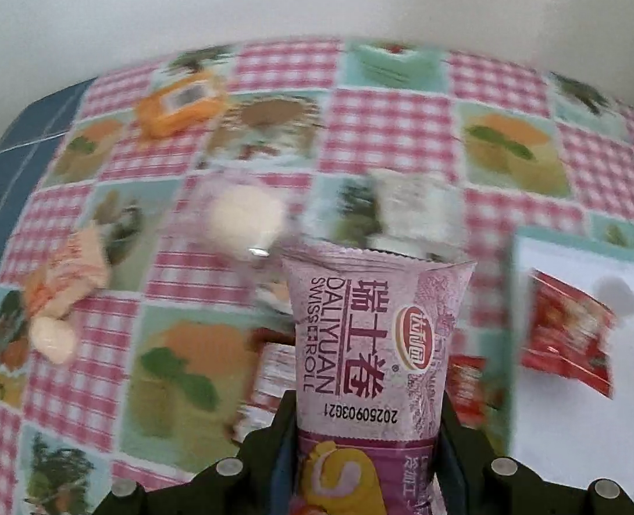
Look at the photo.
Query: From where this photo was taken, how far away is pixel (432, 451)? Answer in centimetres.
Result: 8.2 cm
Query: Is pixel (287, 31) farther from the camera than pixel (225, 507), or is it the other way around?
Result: Pixel (287, 31)
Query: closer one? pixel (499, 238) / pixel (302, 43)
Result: Pixel (499, 238)
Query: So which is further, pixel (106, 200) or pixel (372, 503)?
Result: Pixel (106, 200)
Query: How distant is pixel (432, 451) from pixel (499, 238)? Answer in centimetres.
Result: 21.9 cm
